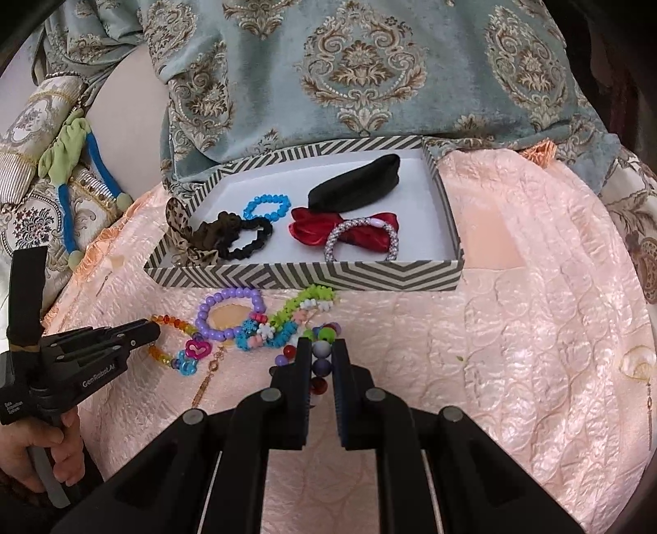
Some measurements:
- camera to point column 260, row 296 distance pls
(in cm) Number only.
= 21.9
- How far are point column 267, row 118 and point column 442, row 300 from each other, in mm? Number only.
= 406
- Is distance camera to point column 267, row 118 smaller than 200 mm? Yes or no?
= No
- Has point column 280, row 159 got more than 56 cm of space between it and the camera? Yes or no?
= No
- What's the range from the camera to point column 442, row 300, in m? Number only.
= 0.172
